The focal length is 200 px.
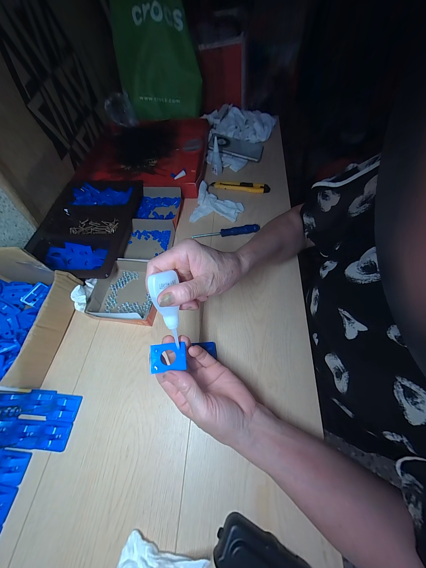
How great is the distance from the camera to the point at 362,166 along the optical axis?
30.5cm

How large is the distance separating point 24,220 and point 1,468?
1.440 ft

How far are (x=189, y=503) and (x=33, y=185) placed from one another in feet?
2.112

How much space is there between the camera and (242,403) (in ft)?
0.828

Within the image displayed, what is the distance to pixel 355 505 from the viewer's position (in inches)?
8.32

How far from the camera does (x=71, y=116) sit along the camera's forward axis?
543 mm

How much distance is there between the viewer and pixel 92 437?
0.976ft

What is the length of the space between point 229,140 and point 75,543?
914 mm

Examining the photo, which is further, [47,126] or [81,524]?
[47,126]

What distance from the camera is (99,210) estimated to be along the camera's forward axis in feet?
1.613

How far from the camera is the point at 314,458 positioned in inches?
9.32

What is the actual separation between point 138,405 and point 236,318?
0.215 meters

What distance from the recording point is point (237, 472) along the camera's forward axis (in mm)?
275

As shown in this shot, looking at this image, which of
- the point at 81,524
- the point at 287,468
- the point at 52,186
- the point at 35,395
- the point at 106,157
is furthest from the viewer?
the point at 106,157

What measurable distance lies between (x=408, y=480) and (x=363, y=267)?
0.236m

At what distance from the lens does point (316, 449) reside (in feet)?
0.807

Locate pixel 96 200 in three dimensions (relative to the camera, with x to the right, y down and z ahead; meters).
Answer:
(-0.301, -0.218, 0.522)

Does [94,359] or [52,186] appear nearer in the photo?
[94,359]

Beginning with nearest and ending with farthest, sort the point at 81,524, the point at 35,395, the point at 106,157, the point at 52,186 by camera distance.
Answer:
the point at 81,524, the point at 35,395, the point at 52,186, the point at 106,157

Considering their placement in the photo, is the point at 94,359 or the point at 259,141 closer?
the point at 94,359

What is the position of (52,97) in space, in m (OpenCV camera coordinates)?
(-0.386, -0.447, 0.483)

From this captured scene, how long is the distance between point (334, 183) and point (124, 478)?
530 millimetres

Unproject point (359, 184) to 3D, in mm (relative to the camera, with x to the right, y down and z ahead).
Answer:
(209, -142, 288)
